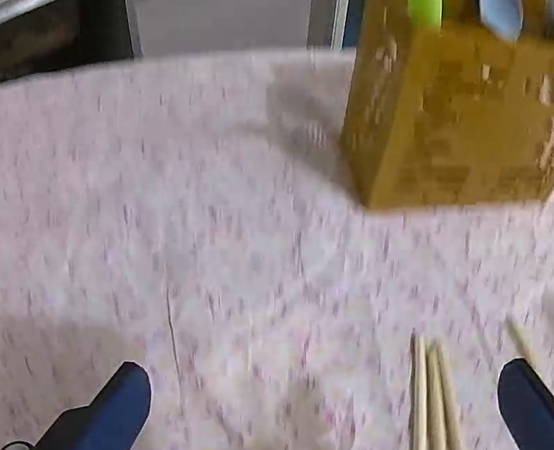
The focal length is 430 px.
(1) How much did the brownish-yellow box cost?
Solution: Can't tell from the photo.
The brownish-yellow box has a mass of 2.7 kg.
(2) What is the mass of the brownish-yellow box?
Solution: The brownish-yellow box has a mass of 2.7 kg.
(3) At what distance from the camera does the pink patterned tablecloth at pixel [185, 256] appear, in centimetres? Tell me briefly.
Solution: That's 24.0 cm.
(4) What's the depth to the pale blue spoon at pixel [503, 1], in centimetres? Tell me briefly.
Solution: Estimated at 22.3 cm.
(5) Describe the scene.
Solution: A pale surface with a pink speckled pattern fills most of the view, with a brownish-yellow box-like object at the upper right. Some thin pale sticks lie at the lower right, and two dark gripper fingers show at the bottom corners. The image is rather blurry.
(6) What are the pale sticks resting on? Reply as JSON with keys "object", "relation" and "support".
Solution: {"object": "pale sticks", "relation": "on", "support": "pink and white patterned surface"}
